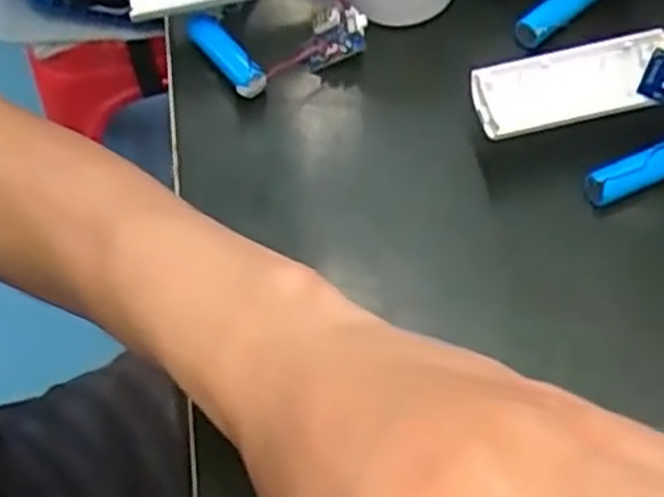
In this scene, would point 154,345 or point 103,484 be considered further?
point 103,484

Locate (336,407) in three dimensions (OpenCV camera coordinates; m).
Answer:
(0.001, 0.036, 0.189)

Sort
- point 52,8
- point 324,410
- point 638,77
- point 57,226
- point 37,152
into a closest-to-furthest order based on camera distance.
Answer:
point 324,410, point 57,226, point 37,152, point 638,77, point 52,8

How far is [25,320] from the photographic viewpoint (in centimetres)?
55.0

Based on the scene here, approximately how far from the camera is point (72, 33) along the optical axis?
85.9cm

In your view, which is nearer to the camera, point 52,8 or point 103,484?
point 103,484

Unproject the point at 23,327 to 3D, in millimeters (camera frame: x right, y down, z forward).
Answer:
(-207, 53, 551)

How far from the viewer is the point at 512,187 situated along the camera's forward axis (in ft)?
1.265

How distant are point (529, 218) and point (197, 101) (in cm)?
16.8

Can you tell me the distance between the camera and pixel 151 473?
499 millimetres

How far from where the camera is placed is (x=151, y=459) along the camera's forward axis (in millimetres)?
504

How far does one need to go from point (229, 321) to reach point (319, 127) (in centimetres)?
19.4

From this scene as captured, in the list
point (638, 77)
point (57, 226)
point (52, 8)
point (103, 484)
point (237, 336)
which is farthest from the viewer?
point (52, 8)

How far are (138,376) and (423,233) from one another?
238 millimetres

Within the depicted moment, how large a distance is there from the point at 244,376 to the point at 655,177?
0.705ft

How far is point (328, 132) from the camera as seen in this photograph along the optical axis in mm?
405

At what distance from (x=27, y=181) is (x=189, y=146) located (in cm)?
12.9

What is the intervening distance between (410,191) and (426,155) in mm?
18

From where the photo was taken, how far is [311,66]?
15.75 inches

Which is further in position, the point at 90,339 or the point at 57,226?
the point at 90,339

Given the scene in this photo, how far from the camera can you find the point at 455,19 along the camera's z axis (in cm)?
41.4

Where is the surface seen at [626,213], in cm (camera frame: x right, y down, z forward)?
(12.6, -1.5, 37.1)

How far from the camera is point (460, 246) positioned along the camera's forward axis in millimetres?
395
